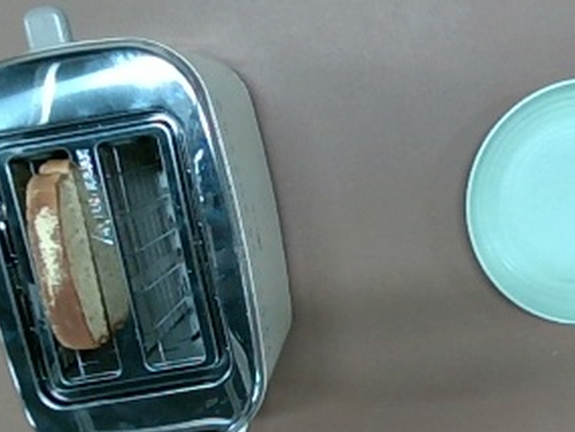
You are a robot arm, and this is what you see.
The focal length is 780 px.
1. Give a pixel on the toaster, and its distance along the optical axis in m.
(243, 223), 0.48m
2. Please estimate how far the spot at pixel (356, 77) lies from the spot at pixel (87, 372). Roughly is fine.
0.30m
3. Quick check: how far is the spot at pixel (448, 376) from the spot at pixel (109, 25)? Roughly is fine.
0.39m
